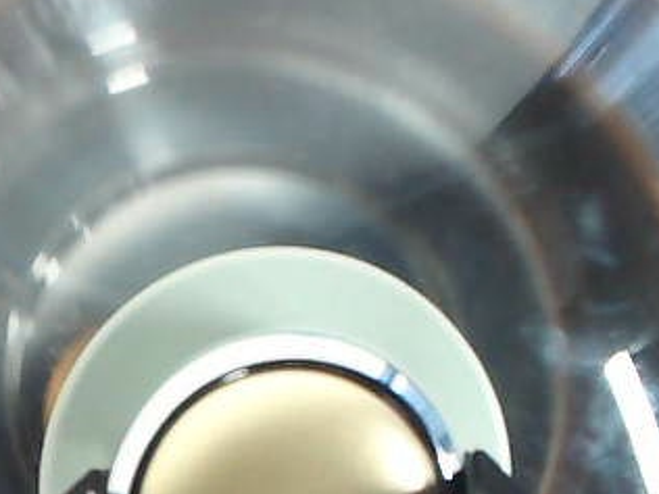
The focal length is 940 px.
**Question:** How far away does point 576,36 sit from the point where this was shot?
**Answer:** roughly 20.5 centimetres

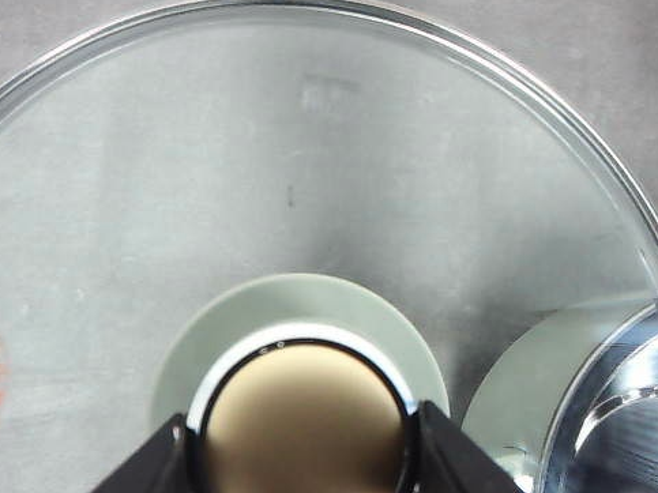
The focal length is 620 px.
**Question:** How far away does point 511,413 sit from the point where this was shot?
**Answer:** roughly 33.5 centimetres

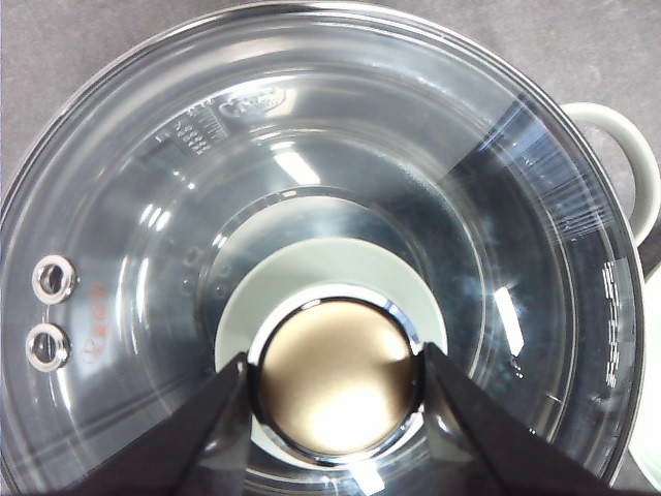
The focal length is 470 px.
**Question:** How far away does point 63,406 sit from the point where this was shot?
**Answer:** roughly 18.0 centimetres

